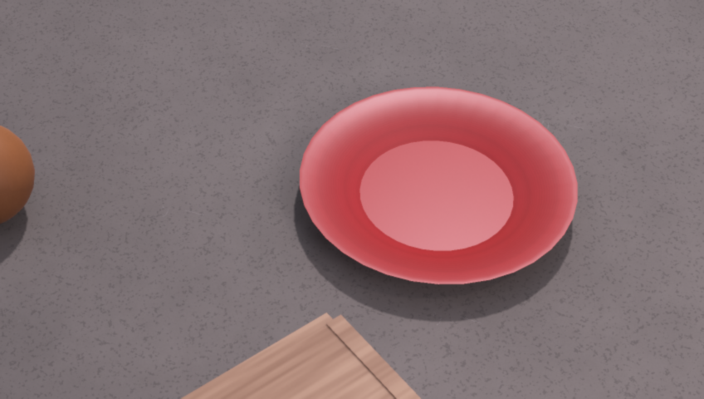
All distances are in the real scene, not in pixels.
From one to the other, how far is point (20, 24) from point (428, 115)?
0.281 metres

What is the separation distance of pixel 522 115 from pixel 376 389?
0.366m

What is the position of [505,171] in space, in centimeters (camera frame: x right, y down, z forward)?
(8.8, -1.6, 64.8)

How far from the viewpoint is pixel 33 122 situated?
0.677 metres

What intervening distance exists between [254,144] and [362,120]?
6.5cm

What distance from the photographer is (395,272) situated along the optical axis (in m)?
0.578

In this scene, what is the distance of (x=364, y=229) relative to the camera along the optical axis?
1.998ft

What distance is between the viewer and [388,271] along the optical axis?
578mm

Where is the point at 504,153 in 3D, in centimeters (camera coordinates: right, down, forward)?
(8.8, -2.7, 65.4)

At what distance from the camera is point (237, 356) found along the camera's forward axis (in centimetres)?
56.1

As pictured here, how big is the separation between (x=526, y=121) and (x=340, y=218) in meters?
0.131

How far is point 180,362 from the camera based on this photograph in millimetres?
558

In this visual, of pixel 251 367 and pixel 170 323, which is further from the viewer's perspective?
pixel 170 323

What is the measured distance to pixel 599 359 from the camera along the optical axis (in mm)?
563

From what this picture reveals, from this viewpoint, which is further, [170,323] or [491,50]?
[491,50]

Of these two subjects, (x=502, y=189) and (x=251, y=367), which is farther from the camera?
(x=502, y=189)

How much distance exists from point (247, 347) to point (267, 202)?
10.1 centimetres

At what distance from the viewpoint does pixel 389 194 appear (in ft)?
2.081

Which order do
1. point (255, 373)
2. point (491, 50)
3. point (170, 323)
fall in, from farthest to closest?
1. point (491, 50)
2. point (170, 323)
3. point (255, 373)

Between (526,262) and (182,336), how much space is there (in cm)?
18.0

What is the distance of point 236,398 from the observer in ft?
1.056

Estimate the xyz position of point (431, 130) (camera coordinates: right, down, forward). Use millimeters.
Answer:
(47, -41, 668)

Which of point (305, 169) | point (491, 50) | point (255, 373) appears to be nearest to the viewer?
point (255, 373)
